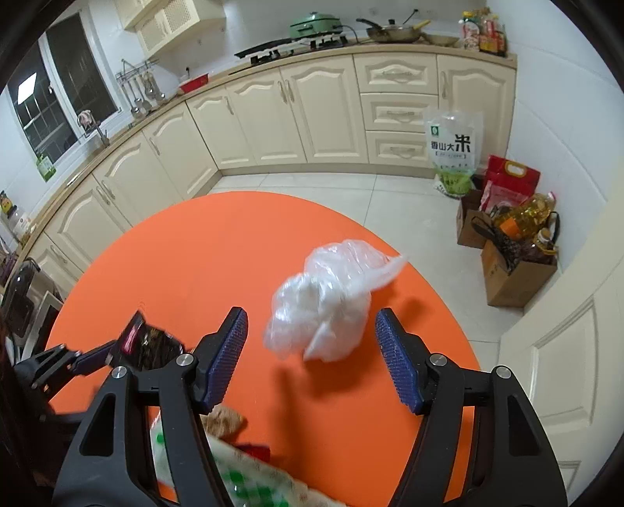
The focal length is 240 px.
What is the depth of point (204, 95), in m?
1.265
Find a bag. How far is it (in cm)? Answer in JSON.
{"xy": [321, 305], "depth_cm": 10.5}
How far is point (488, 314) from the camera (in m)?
0.718
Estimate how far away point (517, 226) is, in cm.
58.4
